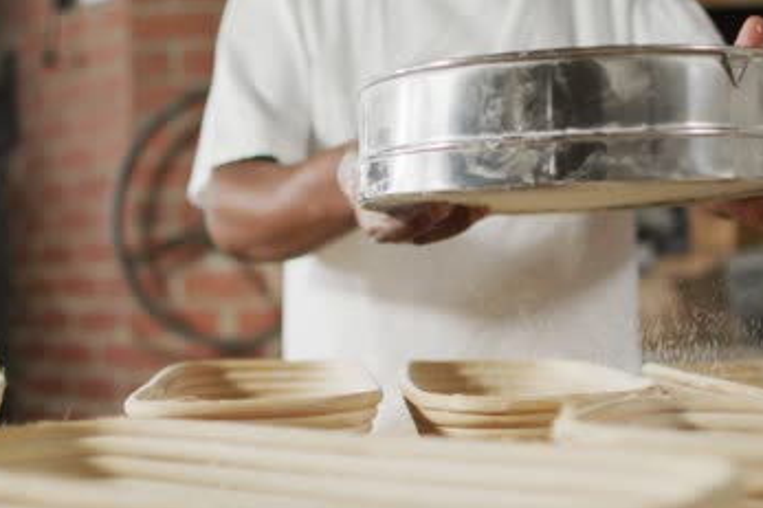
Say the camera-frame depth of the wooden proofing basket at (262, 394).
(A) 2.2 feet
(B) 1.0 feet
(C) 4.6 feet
C
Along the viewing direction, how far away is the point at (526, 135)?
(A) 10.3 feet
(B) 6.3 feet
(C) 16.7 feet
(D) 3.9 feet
D
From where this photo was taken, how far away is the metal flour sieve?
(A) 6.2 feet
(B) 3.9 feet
B
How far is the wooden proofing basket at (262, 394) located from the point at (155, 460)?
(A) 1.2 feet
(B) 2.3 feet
A
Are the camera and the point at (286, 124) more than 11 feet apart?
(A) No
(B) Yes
A
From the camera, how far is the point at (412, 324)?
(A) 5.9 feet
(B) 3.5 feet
A
